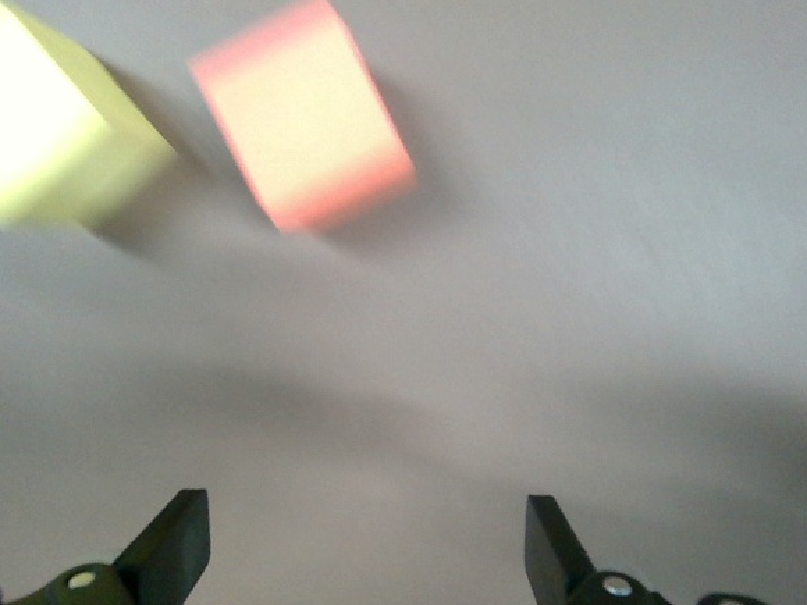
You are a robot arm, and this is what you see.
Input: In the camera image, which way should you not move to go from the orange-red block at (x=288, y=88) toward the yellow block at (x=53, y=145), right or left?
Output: right
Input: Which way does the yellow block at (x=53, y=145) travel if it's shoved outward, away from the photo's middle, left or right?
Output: left
